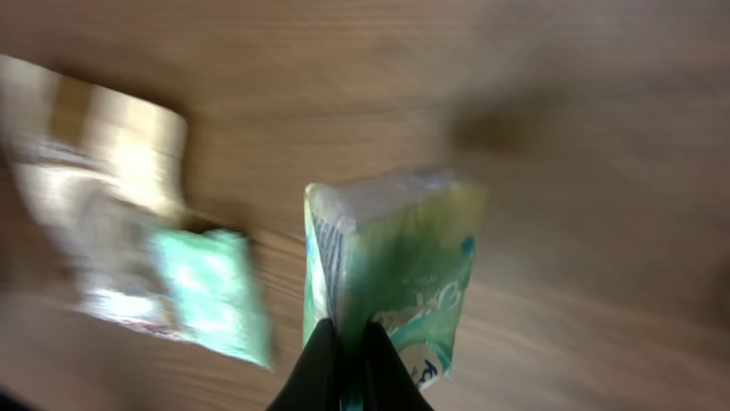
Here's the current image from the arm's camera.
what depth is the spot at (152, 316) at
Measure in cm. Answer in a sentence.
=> Looking through the camera, the spot at (152, 316) is about 30.6 centimeters away.
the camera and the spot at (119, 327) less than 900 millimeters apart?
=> yes
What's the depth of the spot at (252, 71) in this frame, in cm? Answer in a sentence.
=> The z-distance from the camera to the spot at (252, 71) is 22.4 centimeters.
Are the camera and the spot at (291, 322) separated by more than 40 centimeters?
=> no
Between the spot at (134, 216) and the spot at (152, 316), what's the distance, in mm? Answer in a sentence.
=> The distance separating the spot at (134, 216) and the spot at (152, 316) is roughly 92 millimeters.
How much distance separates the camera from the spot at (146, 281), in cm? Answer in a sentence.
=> In this image, the depth of the spot at (146, 281) is roughly 29.1 centimeters.
